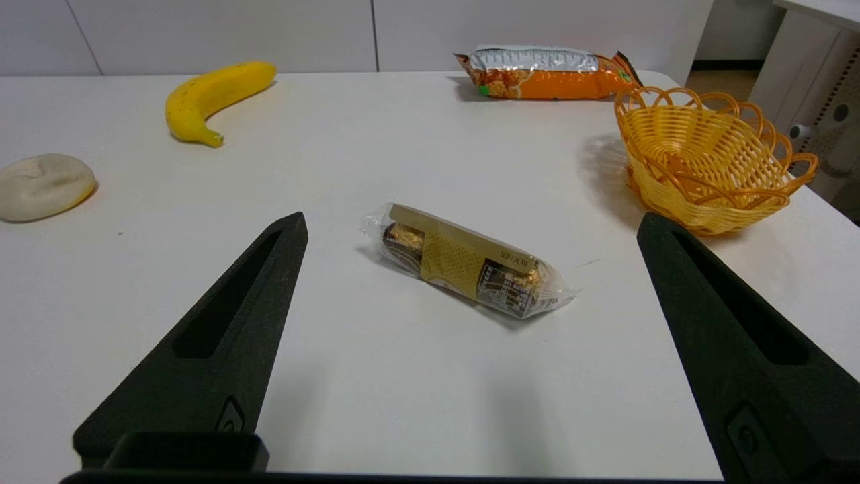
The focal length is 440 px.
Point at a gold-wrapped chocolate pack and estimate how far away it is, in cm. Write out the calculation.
Pixel: (464, 261)
Opposite edges: (456, 293), (481, 233)
Span in pixels = √((481 − 456)² + (293 − 233)²) = 65 px
Physical span ≈ 3.9 cm
Depth = focal length × physical span / span in pixels = 440 × 3.9 / 65 = 26.4 cm
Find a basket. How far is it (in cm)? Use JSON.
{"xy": [705, 158], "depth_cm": 36.4}
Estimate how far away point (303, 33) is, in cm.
57.9
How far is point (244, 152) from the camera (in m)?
0.428
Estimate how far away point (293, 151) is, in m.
0.427
